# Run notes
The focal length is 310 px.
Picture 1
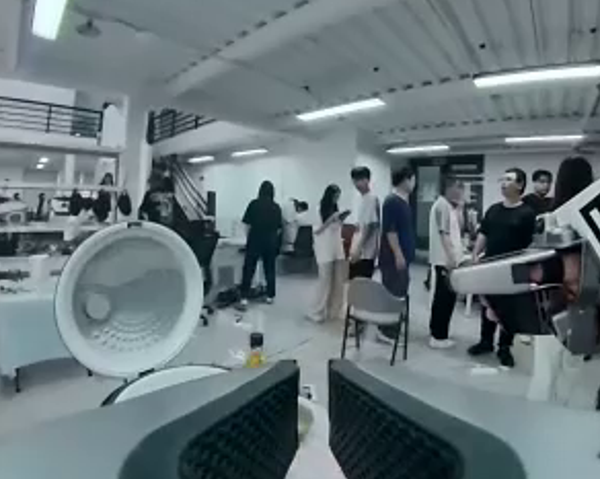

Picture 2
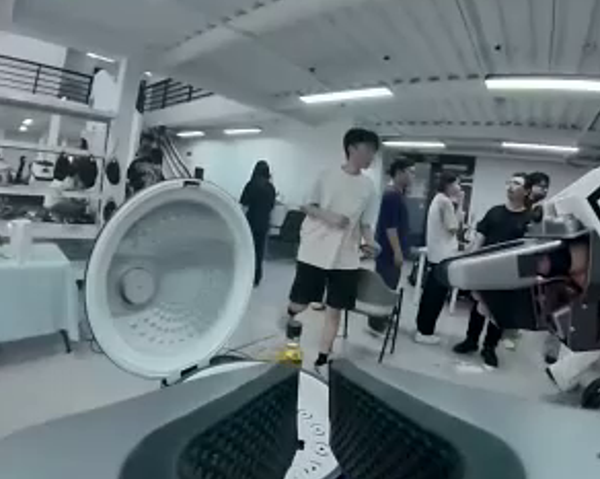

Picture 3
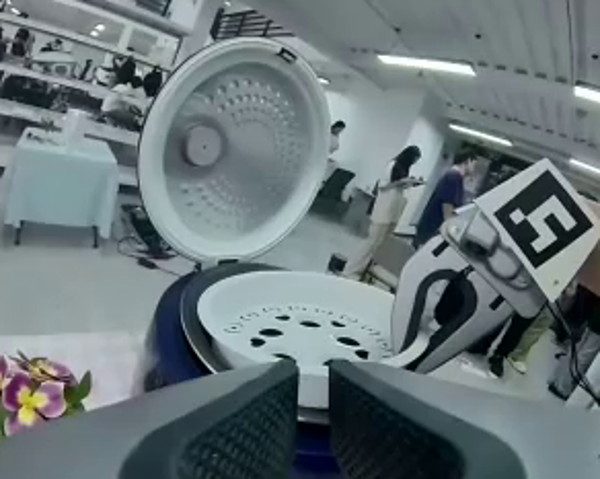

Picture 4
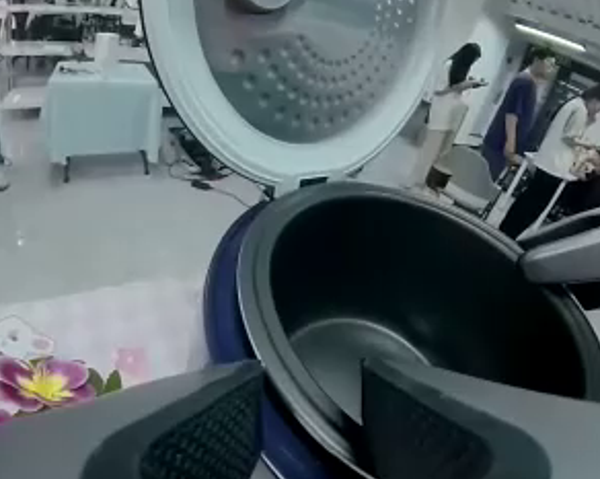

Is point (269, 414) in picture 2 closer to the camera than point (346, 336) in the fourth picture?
Yes

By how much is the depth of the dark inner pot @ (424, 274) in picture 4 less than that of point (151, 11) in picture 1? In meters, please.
1.77

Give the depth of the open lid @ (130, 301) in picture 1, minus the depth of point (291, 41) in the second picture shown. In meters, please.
-2.37

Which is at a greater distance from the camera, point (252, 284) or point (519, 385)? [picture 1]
point (252, 284)

